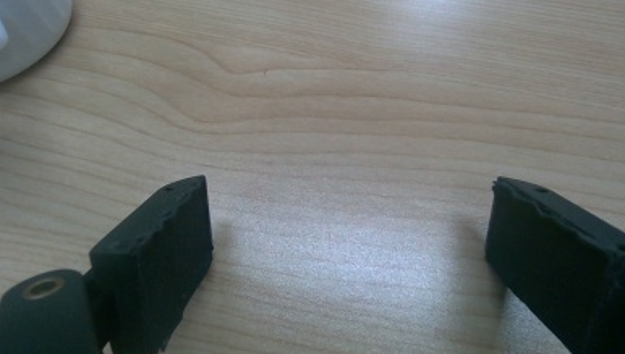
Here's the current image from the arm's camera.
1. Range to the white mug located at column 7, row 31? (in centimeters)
12.4 centimeters or so.
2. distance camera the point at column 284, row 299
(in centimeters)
Close to 10.1 centimeters.
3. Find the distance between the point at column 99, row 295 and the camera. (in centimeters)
About 6.3 centimeters from the camera.
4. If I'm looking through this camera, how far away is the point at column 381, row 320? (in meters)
Depth: 0.099 meters.
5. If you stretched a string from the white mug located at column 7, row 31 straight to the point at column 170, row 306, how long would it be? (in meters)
Looks like 0.121 meters.
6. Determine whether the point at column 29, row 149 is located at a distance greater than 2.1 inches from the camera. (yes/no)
yes
